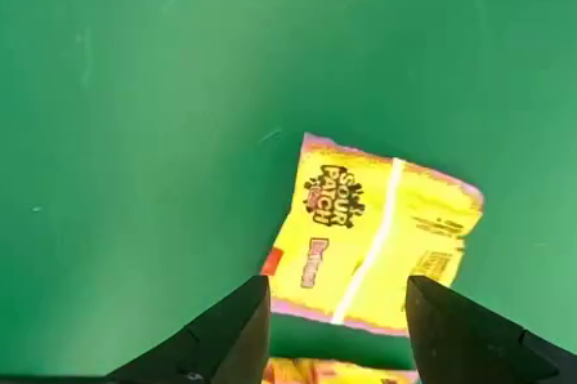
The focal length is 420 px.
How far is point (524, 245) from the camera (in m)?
0.178
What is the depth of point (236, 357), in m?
0.071
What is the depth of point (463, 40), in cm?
15.4
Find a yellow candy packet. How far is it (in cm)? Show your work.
Position in the image: (383, 217)
Edge pixels: (345, 323), (398, 159)
Apparent size = sqrt((398 - 345)^2 + (323 - 159)^2) = 172 px
Physical size: about 7.0 cm
Distance = focal length * physical size / apparent size = 420 * 7.0 / 172 = 17.1 cm
